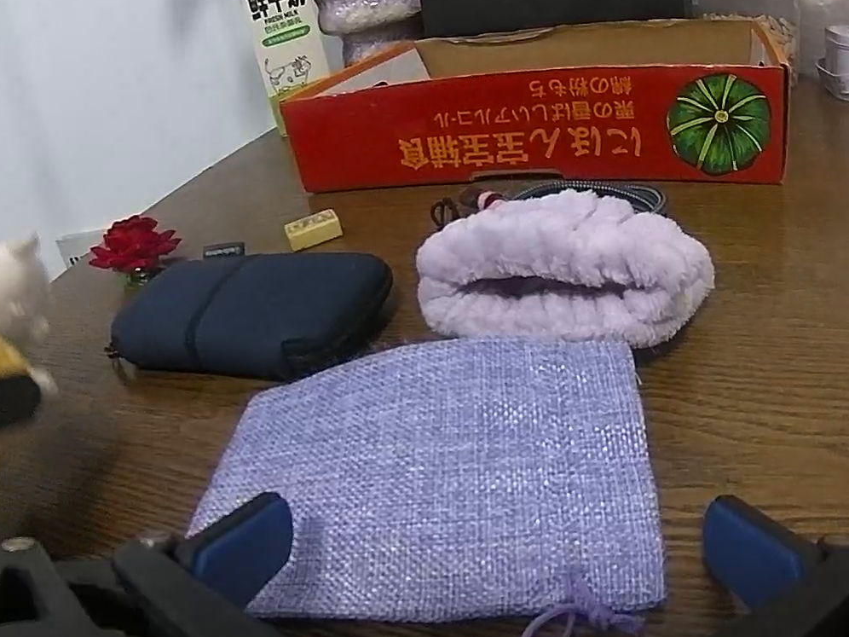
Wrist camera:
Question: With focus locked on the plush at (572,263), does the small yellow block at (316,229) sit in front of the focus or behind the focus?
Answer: behind the focus

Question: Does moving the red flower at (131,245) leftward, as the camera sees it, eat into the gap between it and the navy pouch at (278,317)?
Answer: no

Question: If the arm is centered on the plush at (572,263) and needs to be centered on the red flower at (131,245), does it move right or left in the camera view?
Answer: left

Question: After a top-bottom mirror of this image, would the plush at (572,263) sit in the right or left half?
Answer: right

